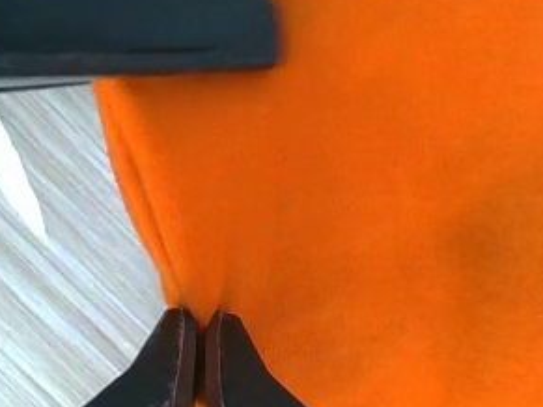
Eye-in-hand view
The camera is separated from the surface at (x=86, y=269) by 19.7 centimeters.
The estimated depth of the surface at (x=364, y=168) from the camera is 15.0 centimeters.
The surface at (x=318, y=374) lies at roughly 15.8 centimeters from the camera.
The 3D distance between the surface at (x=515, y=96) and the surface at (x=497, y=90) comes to 0.4 centimeters.
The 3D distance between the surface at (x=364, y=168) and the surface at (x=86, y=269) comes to 8.7 centimeters.
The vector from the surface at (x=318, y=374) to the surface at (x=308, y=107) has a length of 5.7 centimeters.
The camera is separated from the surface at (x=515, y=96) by 14.8 centimeters.
